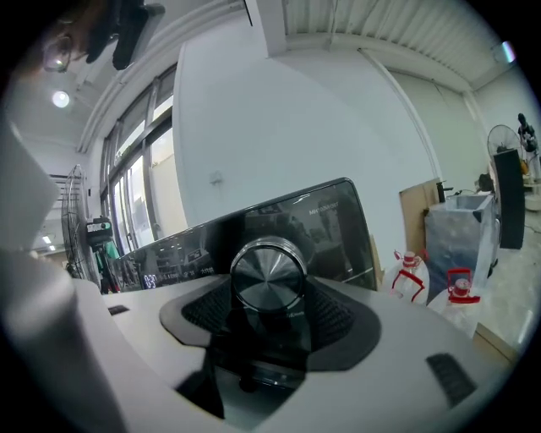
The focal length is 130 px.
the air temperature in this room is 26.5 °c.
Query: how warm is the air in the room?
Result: 26.5 °c
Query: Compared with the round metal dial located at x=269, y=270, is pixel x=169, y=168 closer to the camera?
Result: No.
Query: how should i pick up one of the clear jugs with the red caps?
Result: lift it by its red handle
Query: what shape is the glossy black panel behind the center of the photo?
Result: it's a long, flat rectangle with rounded corners.
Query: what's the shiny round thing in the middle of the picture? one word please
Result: knob
